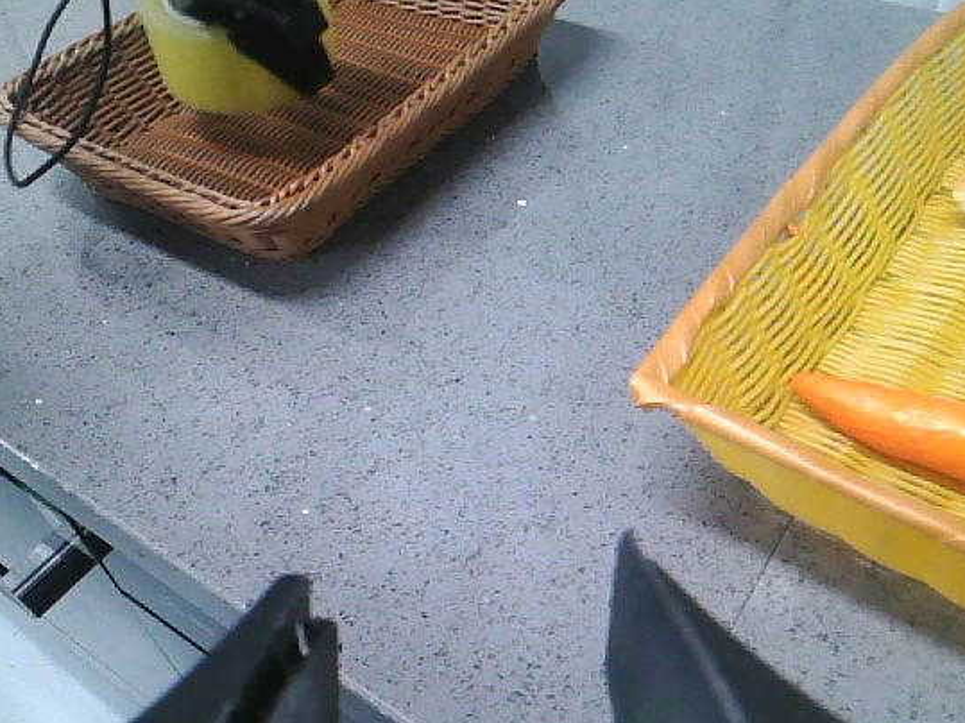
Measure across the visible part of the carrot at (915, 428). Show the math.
True size ~ 2.7 cm
Edge pixels: (902, 461), (928, 396)
Size in pixels = sqrt((928 - 902)**2 + (461 - 396)**2) = 70 px
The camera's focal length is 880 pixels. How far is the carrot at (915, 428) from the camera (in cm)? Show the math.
Depth = focal length * true size / size in pixels = 880 * 2.7 / 70 = 33.9 cm
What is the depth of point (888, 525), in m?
0.28
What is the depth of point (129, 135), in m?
0.59
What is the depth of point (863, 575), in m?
0.35
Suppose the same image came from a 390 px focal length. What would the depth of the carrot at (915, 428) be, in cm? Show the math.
Depth = focal length * true size / size in pixels = 390 * 2.7 / 70 = 15.0 cm
